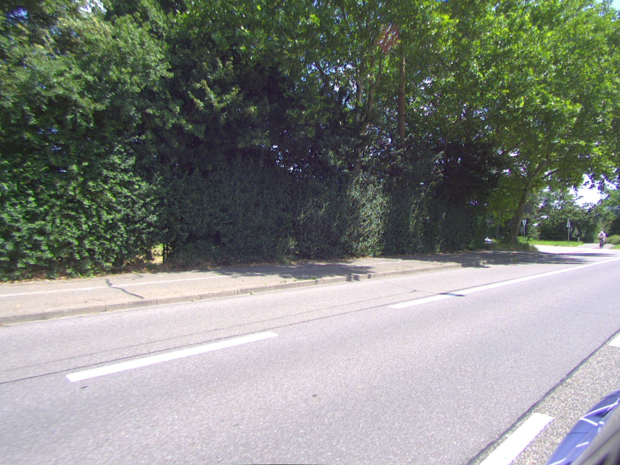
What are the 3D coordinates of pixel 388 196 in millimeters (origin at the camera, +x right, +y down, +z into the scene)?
(3864, -1700, 19310)

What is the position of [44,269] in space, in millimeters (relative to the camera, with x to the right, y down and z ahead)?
(-6849, 919, 9487)

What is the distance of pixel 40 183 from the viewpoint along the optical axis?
9170 millimetres

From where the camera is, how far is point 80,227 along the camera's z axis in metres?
9.70

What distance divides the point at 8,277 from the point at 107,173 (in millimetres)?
3348

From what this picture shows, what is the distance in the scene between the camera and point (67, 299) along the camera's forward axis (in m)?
7.17

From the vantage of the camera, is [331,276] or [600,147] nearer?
[331,276]

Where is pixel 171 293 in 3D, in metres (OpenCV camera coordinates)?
(-3.06, 1.29, 8.29)

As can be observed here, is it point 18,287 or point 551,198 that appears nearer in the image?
point 18,287

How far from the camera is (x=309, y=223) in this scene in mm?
15479

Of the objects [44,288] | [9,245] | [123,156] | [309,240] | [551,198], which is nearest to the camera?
[44,288]

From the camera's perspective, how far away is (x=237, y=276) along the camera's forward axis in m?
10.9

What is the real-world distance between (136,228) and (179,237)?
1.55m

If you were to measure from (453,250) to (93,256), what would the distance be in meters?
20.0

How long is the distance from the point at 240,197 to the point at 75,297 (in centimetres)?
688

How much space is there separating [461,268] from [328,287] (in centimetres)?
804

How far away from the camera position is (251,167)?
14029 mm

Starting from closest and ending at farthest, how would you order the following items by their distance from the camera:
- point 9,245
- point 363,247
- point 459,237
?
point 9,245 → point 363,247 → point 459,237

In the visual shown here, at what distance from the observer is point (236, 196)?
13315mm

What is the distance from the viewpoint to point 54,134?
30.1 feet

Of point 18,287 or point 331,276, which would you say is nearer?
point 18,287

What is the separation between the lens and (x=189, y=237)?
12713 millimetres

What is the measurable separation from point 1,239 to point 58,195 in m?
1.60
